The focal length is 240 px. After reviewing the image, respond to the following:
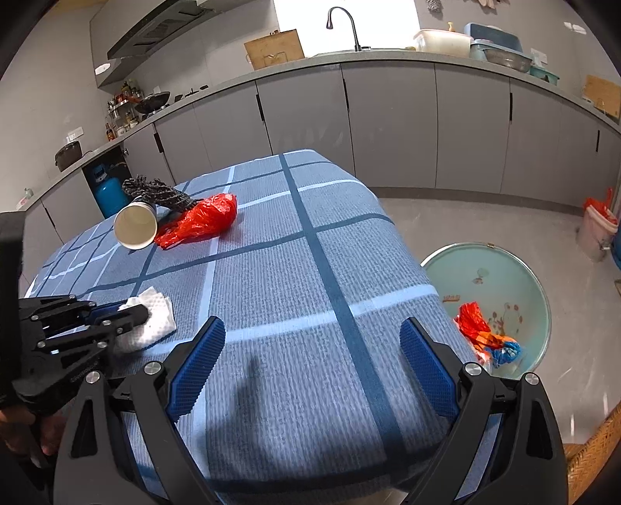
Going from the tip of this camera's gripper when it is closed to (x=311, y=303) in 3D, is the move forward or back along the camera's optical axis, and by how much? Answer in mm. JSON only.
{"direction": "forward", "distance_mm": 39}

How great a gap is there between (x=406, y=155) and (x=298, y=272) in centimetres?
108.6

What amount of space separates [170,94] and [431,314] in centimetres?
241.6

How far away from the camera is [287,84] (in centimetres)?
92.3

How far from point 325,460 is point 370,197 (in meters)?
0.27

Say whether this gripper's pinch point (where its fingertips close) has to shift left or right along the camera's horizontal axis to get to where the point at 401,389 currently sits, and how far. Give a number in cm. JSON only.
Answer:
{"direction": "right", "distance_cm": 4.8}

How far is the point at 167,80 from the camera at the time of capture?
4.648 feet

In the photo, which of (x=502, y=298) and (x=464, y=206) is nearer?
(x=502, y=298)

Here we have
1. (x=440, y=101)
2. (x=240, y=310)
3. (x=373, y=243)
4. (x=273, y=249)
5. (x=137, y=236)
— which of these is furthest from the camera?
(x=440, y=101)

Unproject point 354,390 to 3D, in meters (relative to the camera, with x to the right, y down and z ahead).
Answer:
(0.024, 0.073, 0.114)

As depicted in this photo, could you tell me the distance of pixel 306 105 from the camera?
0.98 m

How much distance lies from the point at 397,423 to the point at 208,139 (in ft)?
4.90

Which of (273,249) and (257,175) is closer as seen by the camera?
(273,249)

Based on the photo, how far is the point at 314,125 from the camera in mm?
1047

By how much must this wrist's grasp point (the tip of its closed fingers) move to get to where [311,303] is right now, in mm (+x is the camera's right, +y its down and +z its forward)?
(-1, -2, 39)

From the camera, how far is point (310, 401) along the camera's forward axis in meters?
0.11

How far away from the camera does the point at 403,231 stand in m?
1.01

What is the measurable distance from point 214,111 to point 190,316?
1.31 meters

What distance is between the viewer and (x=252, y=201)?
1.056 ft

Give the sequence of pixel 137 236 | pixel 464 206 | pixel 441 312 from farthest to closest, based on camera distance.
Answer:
pixel 464 206 → pixel 137 236 → pixel 441 312

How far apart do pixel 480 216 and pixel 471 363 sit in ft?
4.08

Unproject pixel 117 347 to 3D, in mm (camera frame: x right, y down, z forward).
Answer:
(-162, 77, 141)

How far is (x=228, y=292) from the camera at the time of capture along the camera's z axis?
194mm

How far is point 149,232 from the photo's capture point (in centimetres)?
29.1

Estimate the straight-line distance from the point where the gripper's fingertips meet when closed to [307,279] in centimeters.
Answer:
6.3

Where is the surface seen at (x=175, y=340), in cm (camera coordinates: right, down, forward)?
(-10.7, 6.7, 15.8)

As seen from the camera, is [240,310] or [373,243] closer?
[240,310]
